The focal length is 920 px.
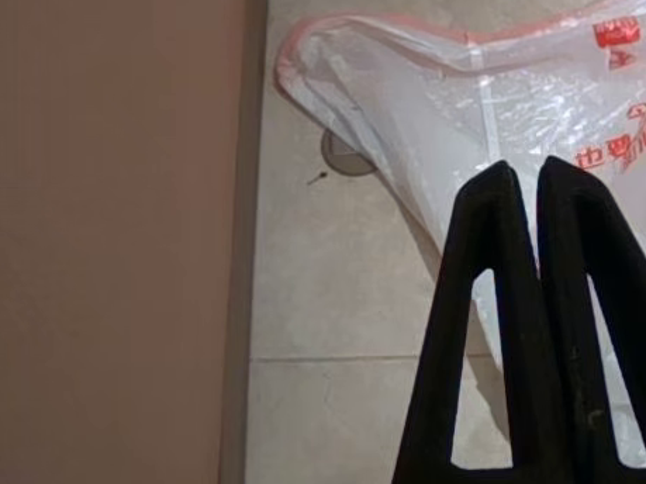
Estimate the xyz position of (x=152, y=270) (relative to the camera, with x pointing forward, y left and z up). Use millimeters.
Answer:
(499, 87, -14)

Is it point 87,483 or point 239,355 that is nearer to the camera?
point 87,483

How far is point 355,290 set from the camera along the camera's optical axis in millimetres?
717

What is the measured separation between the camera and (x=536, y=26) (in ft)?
2.48

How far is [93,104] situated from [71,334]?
10.4 cm

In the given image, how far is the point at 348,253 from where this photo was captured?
28.73 inches

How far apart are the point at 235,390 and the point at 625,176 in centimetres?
32.4

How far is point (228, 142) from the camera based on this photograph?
2.227ft

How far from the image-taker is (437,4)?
82.7 centimetres

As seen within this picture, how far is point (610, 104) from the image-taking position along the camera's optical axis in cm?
72.5

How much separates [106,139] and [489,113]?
38.6 cm

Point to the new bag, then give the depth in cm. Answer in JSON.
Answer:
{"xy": [614, 135], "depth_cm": 70.6}

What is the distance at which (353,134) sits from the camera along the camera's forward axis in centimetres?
75.1

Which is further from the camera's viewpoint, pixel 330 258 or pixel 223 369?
pixel 330 258

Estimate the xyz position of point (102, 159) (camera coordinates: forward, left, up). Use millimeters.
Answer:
(438, 99, 38)

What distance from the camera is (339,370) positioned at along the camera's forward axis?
2.268 feet

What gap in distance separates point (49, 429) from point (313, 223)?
1.279 ft

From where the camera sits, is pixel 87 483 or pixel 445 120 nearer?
pixel 87 483
